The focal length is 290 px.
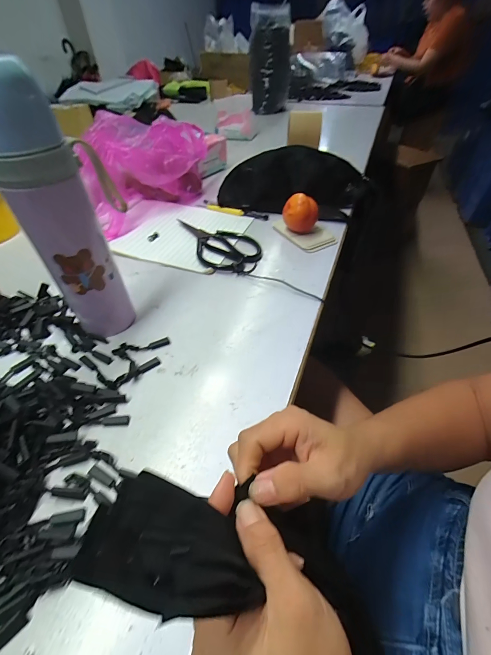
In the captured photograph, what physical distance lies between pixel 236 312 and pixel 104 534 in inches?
11.43

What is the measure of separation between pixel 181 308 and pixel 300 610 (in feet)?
1.042

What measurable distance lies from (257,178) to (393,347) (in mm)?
1775

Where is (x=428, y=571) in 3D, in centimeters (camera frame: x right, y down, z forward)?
(15.0, 20.0, 23.9)

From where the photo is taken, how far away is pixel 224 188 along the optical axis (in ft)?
1.798

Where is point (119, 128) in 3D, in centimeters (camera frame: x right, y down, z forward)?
(-21.8, -34.4, 50.4)

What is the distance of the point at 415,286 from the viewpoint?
6.230 feet

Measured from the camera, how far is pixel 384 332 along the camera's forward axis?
1988mm

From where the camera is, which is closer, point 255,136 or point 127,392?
point 127,392

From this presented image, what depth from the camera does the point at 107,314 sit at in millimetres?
353

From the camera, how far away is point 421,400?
29.0cm

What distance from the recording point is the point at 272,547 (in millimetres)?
152

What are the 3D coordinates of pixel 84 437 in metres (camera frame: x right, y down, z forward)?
(-0.146, 0.100, 0.265)

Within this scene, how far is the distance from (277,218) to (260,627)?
1.769 ft

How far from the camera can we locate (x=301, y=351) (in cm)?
33.4

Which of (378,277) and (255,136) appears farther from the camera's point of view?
(378,277)

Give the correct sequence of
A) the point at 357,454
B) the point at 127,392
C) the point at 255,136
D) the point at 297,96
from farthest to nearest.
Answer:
the point at 297,96 > the point at 255,136 > the point at 127,392 > the point at 357,454

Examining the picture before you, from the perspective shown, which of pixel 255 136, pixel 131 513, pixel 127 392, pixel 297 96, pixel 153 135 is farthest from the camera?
pixel 297 96

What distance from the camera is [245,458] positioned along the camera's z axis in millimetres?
187

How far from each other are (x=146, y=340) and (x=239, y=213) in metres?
0.330

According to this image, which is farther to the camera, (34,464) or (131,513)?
(34,464)

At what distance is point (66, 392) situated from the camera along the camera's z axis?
28.6 cm

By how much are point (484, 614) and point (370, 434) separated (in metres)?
0.106
